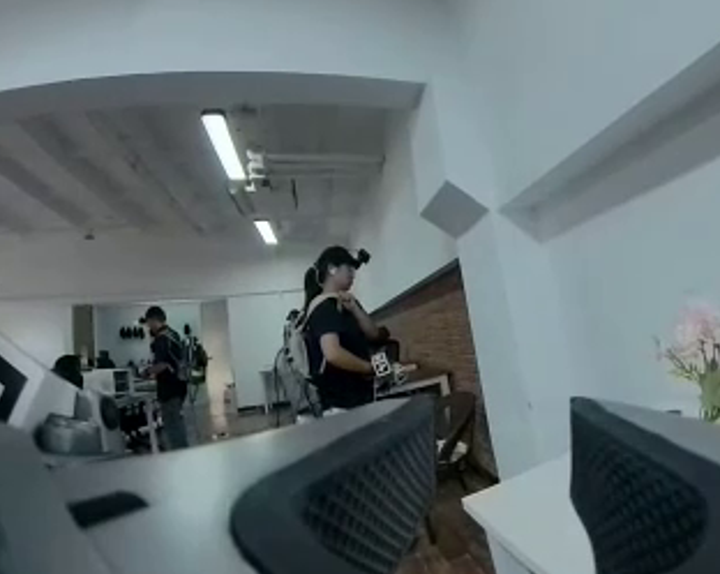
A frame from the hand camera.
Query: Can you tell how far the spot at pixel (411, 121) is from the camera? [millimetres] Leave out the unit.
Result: 1634
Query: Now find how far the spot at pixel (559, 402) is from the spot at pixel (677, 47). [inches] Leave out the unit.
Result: 45.9
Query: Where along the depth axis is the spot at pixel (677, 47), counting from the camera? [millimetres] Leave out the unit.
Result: 371
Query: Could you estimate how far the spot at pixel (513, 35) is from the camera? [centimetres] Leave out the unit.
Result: 93.0
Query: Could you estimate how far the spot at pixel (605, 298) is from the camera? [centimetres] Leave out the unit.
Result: 88.8
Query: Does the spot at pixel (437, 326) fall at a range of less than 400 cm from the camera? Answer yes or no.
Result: Yes
